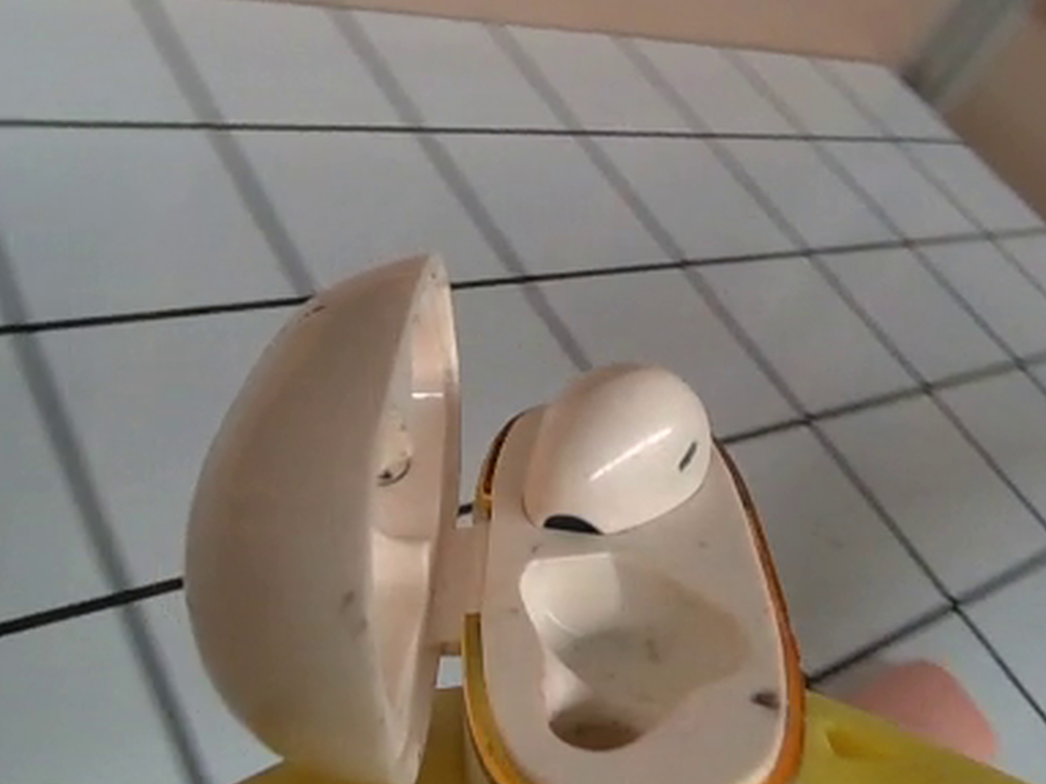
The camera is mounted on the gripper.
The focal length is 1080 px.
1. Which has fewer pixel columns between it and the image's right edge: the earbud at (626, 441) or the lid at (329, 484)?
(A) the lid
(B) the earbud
(B) the earbud
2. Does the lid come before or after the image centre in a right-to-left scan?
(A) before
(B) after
(B) after
